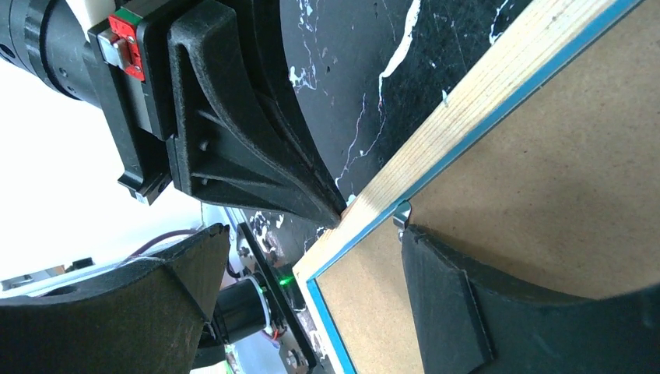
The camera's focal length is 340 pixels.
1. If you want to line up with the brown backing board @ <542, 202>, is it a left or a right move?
right
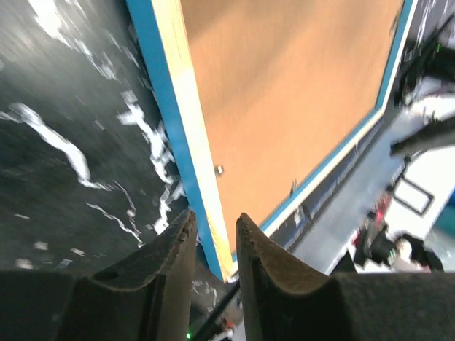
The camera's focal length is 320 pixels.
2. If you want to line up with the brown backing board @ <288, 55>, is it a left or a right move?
right
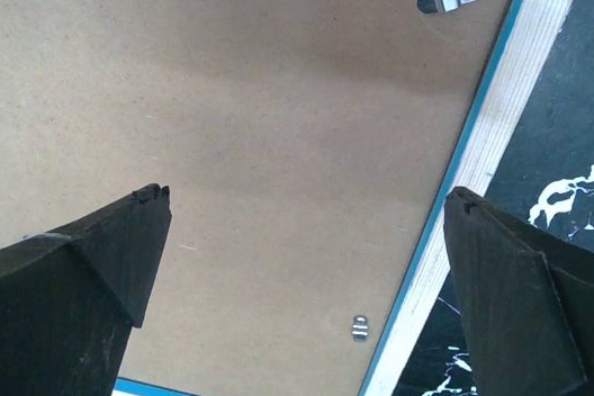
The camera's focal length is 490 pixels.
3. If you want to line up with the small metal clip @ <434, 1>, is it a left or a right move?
right
